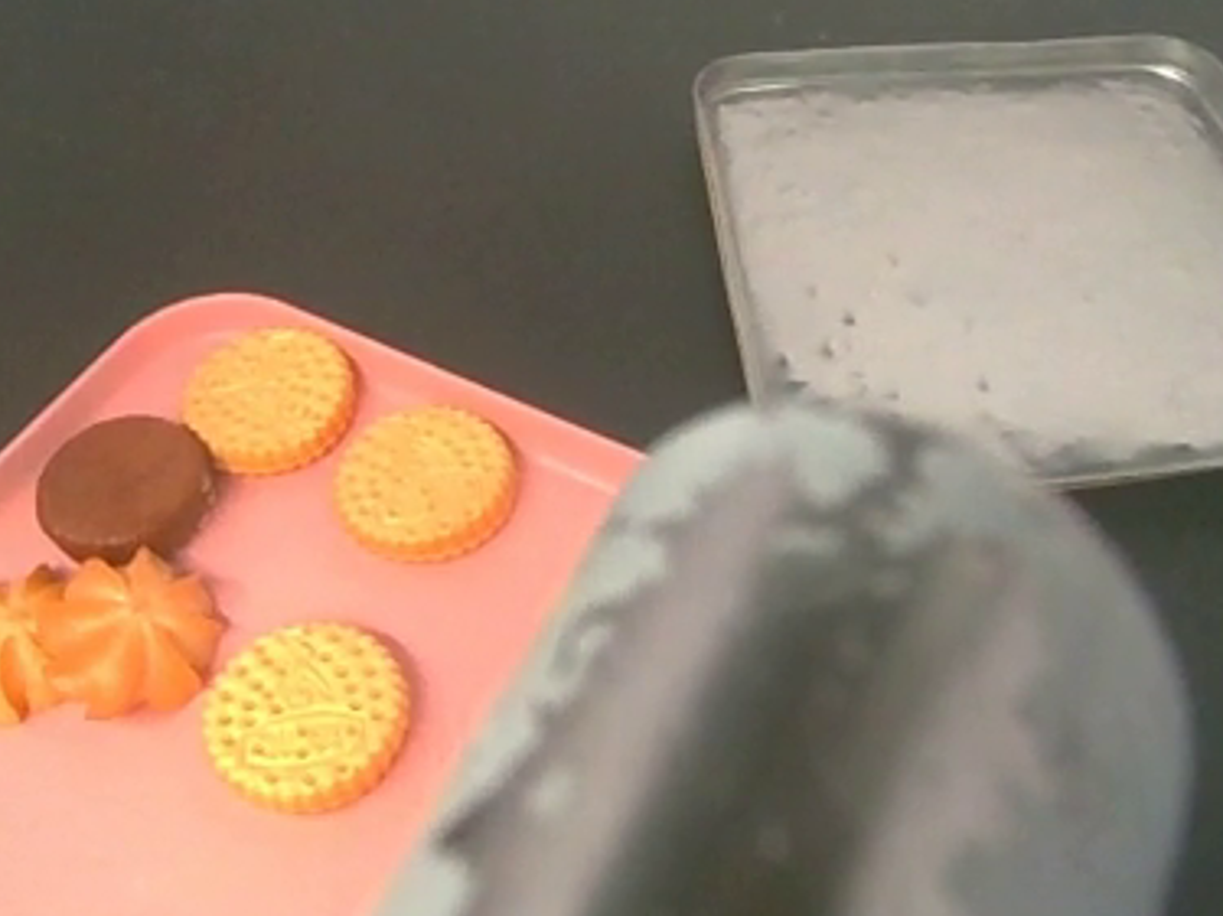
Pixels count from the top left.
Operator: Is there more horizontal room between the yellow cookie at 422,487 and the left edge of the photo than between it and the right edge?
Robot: No
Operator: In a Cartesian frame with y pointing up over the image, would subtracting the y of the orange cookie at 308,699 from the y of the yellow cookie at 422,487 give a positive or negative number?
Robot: Positive
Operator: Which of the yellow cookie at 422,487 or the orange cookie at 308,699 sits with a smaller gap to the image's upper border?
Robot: The yellow cookie
